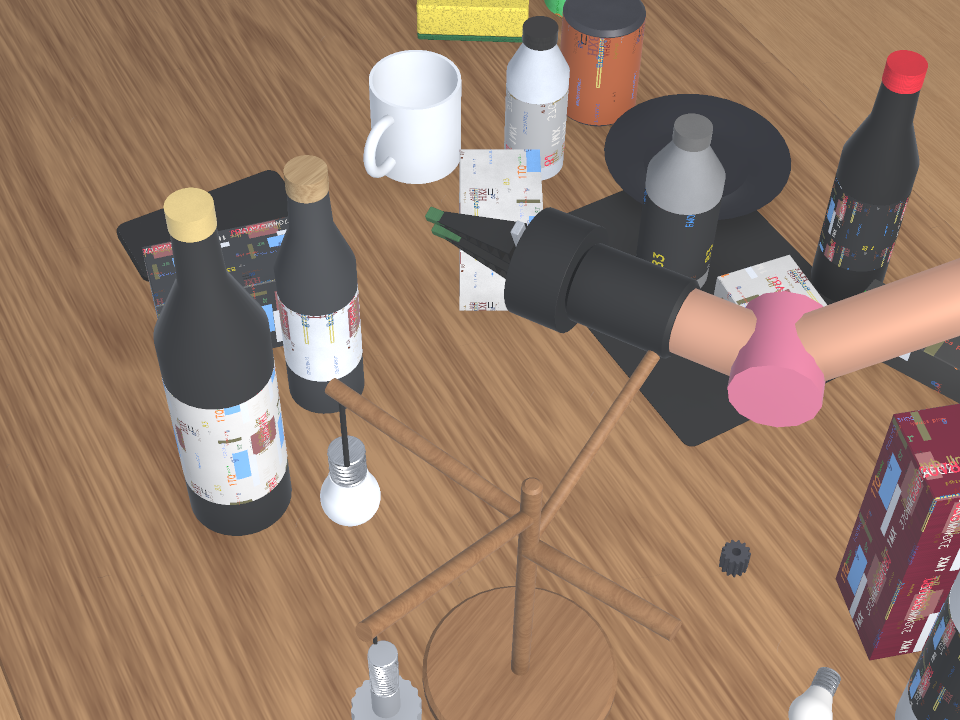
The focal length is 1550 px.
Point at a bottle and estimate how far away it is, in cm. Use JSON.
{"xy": [872, 185], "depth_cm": 119.1}
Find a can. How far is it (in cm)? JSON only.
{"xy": [602, 57], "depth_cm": 136.7}
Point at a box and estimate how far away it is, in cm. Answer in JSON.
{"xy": [906, 534], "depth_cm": 97.9}
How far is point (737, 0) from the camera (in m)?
2.894
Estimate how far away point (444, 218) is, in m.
1.094
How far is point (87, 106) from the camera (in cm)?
144.2
